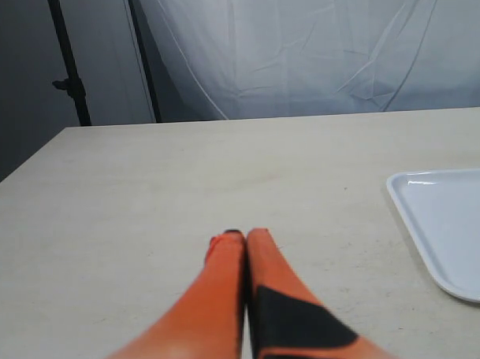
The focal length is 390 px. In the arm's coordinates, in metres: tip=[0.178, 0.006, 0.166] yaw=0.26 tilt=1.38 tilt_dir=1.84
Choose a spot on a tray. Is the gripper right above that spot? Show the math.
Tray: at (447, 222)
Spot straight below the gripper: below the picture
Gap right in the picture ≈ 0.215 m
Gap up in the picture ≈ 0.244 m
Picture right, in the arm's axes = (cos(yaw), sin(yaw)) = (cos(0.26), sin(0.26)) = (0.966, 0.257)
Picture up, in the arm's axes = (-sin(yaw), cos(yaw)) = (-0.257, 0.966)
Move = gap right × picture right + gap up × picture up = 0.215 × (0.966, 0.257) + 0.244 × (-0.257, 0.966) = (0.145, 0.291) m
New position = tip + move = (0.178, 0.006) + (0.145, 0.291) = (0.323, 0.297) m
Distance to move = √(0.145² + 0.291²) = 0.325 m
Lined up (within 0.02 m)? 0.325 ≥ 0.02, so no
